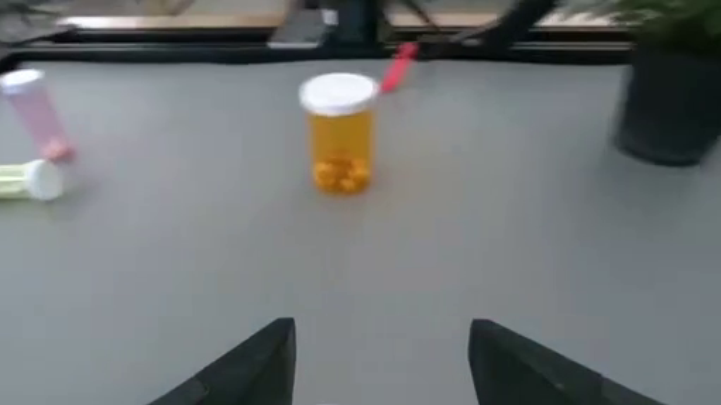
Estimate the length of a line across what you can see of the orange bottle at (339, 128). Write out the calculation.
Real span ≈ 7.5 cm
Edge pixels: (339, 72), (339, 194)
Span in the image = 194 - 72 = 122 px
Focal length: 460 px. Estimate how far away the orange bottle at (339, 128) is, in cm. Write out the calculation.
Distance from the camera = focal length · real span / span in the image = 460 · 7.5 / 122 = 28.3 cm
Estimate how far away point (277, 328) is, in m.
0.10
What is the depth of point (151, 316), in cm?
23.2
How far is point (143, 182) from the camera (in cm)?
31.9
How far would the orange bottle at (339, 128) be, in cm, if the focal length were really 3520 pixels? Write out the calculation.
Distance from the camera = focal length · real span / span in the image = 3520 · 7.5 / 122 = 216.4 cm
